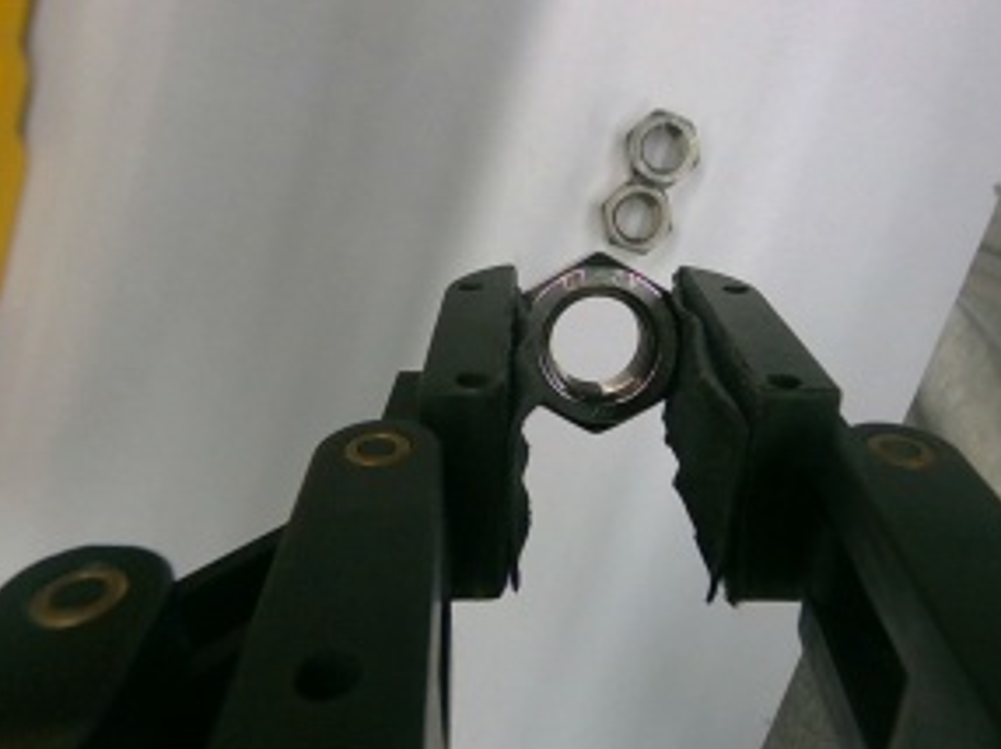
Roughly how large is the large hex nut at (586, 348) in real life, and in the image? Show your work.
Real size: about 2.0 cm
Edge pixels: (525, 379), (669, 307)
Size in the image = sqrt((669 - 525)^2 + (379 - 307)^2) = 161 px
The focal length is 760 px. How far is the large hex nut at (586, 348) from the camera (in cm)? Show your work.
Distance = focal length * real size / size in the image = 760 * 2.0 / 161 = 9.4 cm
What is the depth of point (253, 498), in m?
0.26
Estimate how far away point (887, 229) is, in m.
0.25
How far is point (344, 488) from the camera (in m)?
0.07
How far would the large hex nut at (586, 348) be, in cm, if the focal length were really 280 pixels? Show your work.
Distance = focal length * real size / size in the image = 280 * 2.0 / 161 = 3.5 cm
